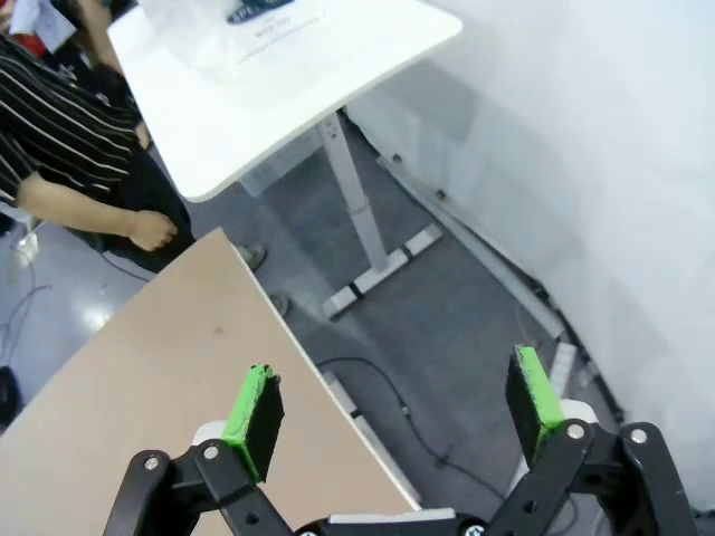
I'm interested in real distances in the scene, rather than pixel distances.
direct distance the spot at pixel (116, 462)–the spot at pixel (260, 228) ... 133 centimeters
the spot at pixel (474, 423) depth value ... 120 centimeters
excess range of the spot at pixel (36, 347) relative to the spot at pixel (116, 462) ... 115 centimeters
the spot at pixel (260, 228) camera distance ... 168 centimeters
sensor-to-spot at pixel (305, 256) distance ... 158 centimeters
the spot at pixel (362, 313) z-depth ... 143 centimeters
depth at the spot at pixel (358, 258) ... 154 centimeters
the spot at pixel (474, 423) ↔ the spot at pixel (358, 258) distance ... 74 centimeters
